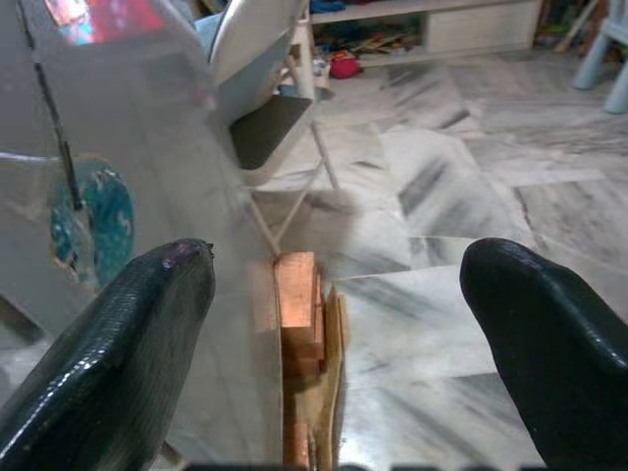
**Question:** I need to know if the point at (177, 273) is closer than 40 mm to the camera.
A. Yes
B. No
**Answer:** B.

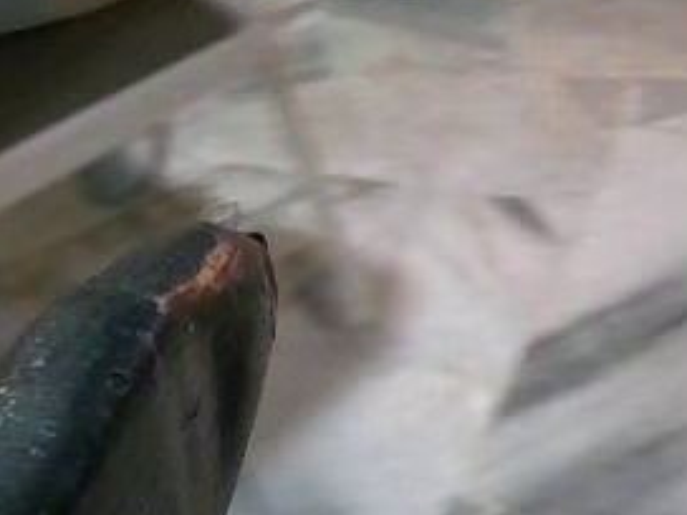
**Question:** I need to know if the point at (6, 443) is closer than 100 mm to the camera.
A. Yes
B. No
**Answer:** A.

